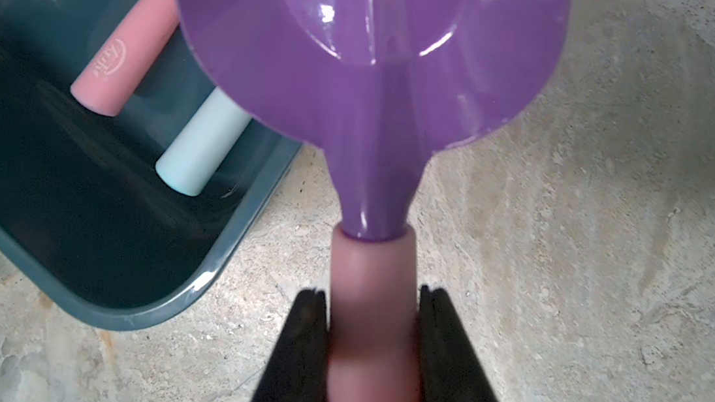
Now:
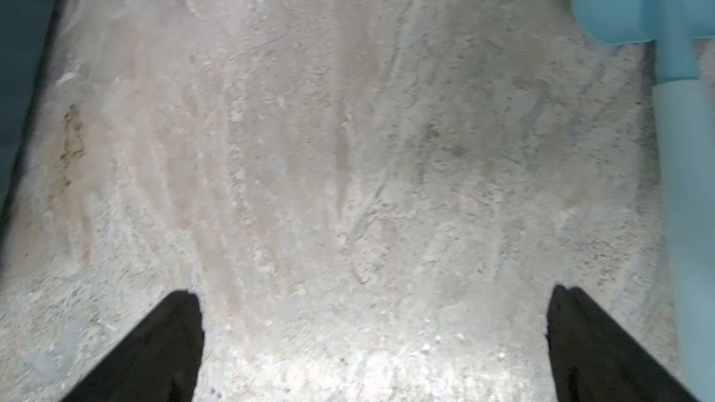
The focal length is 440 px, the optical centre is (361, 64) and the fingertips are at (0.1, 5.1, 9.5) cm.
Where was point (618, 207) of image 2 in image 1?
out of view
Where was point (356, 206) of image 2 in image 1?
[659, 293]
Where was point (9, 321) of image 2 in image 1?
[269, 242]
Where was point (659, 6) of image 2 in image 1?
out of view
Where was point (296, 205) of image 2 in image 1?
[597, 265]
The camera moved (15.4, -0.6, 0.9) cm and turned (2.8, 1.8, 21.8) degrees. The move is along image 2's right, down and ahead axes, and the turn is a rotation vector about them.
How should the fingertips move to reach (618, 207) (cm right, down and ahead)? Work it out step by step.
Same point in image 1: out of view, so can't triangulate
Estimated depth ≈ 16.5 cm
Right of the camera ≈ 9.6 cm
Down from the camera ≈ 5.0 cm
From the fingertips = (right, down, depth) - fingertips = (9.6, 5.0, 16.5) - (0.1, 5.1, 9.5) = (9.5, -0.1, 7.0) cm
Would the fingertips close on that exact spot? no
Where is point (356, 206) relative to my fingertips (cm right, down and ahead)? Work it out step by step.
Same point in image 1: (659, 293)
Lens distortion: small
Without the rotation = (659, 293) rotated by (-2.8, -1.8, -21.8) degrees = (712, 189)
Disparity in x = 712 - 356 = 356 px
Pixels from centre = 712 - 361 = 351 px
Depth = (focal length * move right - pixels from centre * move ahead) / disparity = (440 * 15.4 - 351 * 0.9) / 356 = (6776 - 315.9) / 356 = 6460.1 / 356 = 18.1 cm
Right of the camera ≈ -0.2 cm
Down from the camera ≈ 5.4 cm
From the fingertips = (right, down, depth) - fingertips = (-0.2, 5.4, 18.1) - (0.1, 5.1, 9.5) = (-0.3, 0.3, 8.6) cm
Would the fingertips close on that exact spot? no
